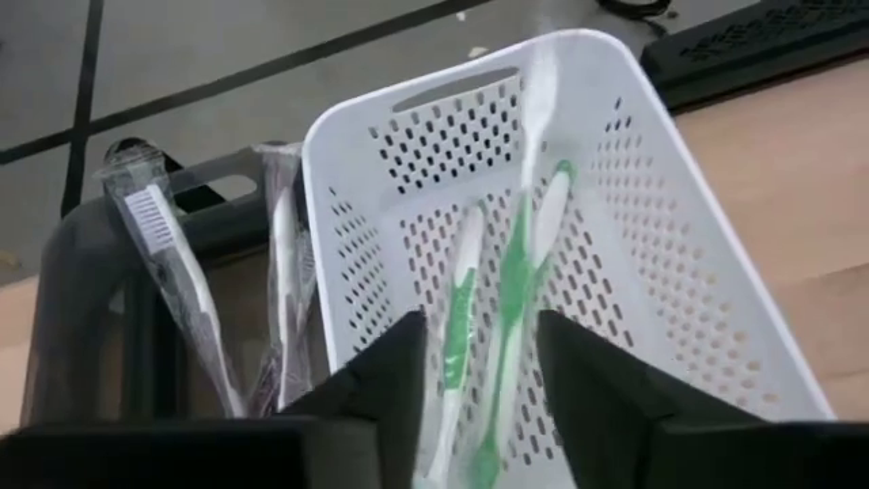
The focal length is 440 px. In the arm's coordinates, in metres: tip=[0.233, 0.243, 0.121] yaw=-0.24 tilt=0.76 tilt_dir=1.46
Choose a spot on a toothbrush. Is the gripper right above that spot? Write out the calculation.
Toothbrush: at (160, 232)
Going straight down, the gripper lands at: (489, 378)
Offset right in the image: about -0.144 m
Offset up in the image: about 0.058 m
Image right, in the arm's axes = (cos(yaw), sin(yaw)) = (cos(-0.24), sin(-0.24)) = (0.971, -0.238)
Image up, in the arm's axes = (-sin(yaw), cos(yaw)) = (0.238, 0.971)
Move = offset right * image right + offset up * image up = -0.144 * (0.971, -0.238) + 0.058 * (0.238, 0.971) = (-0.126, 0.091) m
Goal = tip + move = (0.233, 0.243) + (-0.126, 0.091) = (0.107, 0.334) m
Length of the move = sqrt((-0.126)^2 + 0.091^2) = 0.155 m
Lined up (within 0.02 m)? 0.155 >= 0.02, so no
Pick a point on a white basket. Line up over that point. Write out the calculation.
White basket: at (653, 280)
Going straight down, the gripper lands at: (489, 378)
Offset right in the image: about 0.080 m
Offset up in the image: about 0.041 m
Image right, in the arm's axes = (cos(yaw), sin(yaw)) = (cos(-0.24), sin(-0.24)) = (0.971, -0.238)
Image up, in the arm's axes = (-sin(yaw), cos(yaw)) = (0.238, 0.971)
Move = offset right * image right + offset up * image up = 0.080 * (0.971, -0.238) + 0.041 * (0.238, 0.971) = (0.087, 0.021) m
Goal = tip + move = (0.233, 0.243) + (0.087, 0.021) = (0.320, 0.264) m
Length of the move = sqrt(0.087^2 + 0.021^2) = 0.089 m
Lined up to begin with (within 0.02 m)? 0.089 >= 0.02, so no
